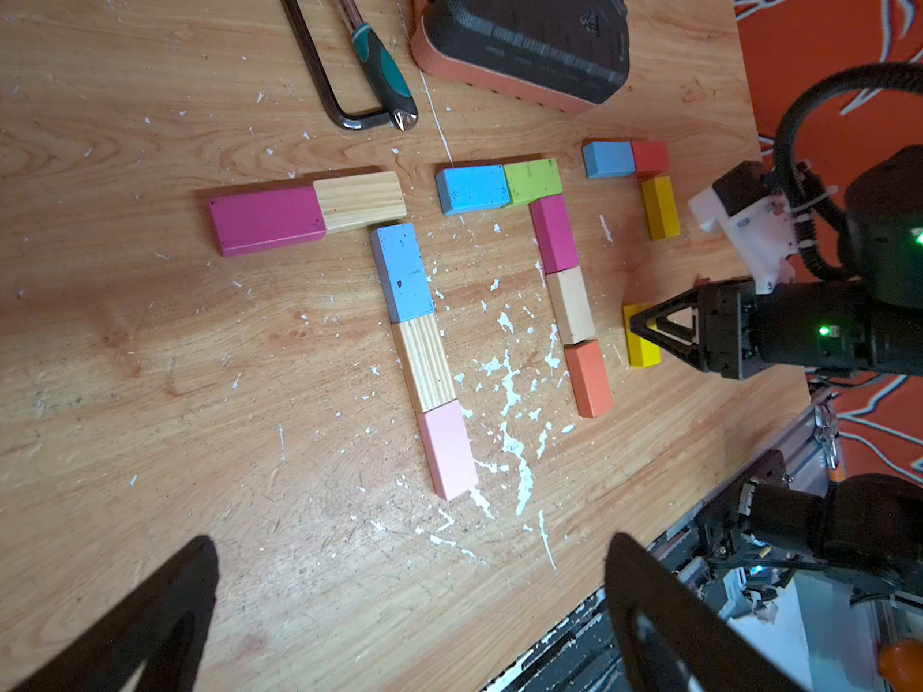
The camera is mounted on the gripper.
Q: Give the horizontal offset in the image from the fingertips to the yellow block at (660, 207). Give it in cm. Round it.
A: right: 26 cm
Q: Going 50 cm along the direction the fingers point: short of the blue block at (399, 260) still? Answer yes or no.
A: no
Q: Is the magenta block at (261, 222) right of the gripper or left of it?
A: left
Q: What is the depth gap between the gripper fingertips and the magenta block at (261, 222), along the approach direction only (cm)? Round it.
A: 16 cm
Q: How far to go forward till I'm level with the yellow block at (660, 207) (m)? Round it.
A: 0.35 m
